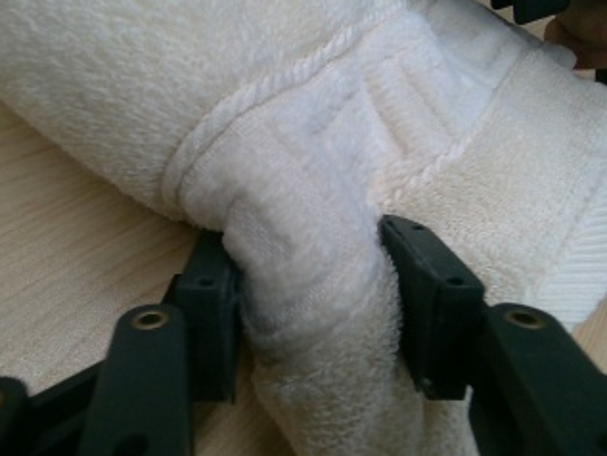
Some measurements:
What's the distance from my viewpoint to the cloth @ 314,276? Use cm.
Measured from the camera, the cloth @ 314,276 is 7.7cm away.

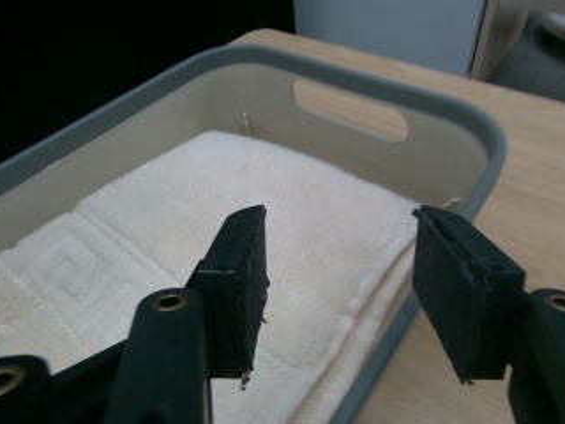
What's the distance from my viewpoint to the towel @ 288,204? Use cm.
Measured from the camera, the towel @ 288,204 is 19.1cm away.

